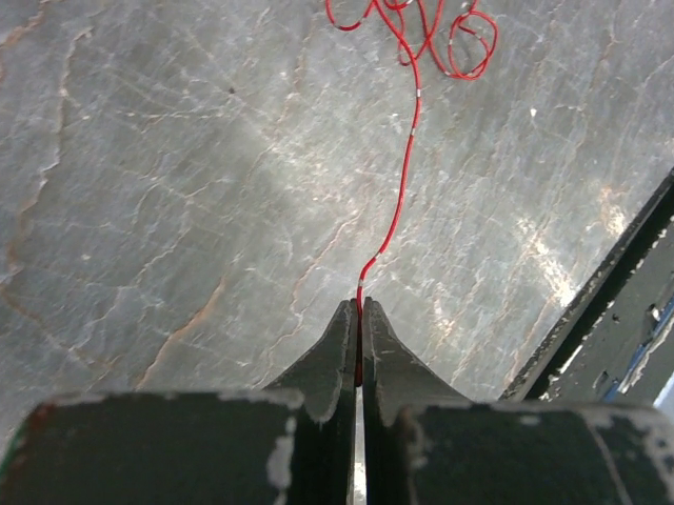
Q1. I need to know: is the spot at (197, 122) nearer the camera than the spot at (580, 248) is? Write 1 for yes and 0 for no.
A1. 1

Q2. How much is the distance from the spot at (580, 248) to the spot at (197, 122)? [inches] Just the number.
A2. 9.9

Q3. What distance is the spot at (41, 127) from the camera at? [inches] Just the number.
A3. 6.5

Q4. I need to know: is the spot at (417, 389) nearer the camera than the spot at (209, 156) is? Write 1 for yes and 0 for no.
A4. 1

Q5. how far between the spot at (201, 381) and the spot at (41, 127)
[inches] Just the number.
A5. 4.6

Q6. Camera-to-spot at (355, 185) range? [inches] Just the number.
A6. 8.6

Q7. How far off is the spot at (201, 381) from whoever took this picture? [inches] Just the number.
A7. 8.0

